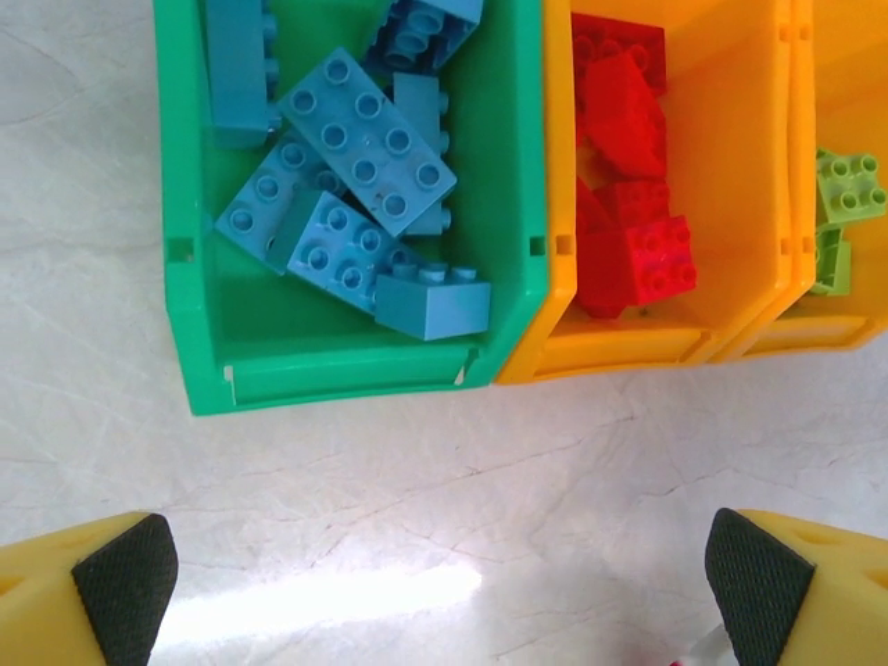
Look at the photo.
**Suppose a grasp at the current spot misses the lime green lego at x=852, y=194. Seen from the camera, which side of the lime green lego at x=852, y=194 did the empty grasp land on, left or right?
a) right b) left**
b) left

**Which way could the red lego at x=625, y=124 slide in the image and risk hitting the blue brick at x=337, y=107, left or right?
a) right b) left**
b) left

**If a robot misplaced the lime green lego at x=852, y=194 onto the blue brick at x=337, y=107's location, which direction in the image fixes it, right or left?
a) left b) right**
b) right

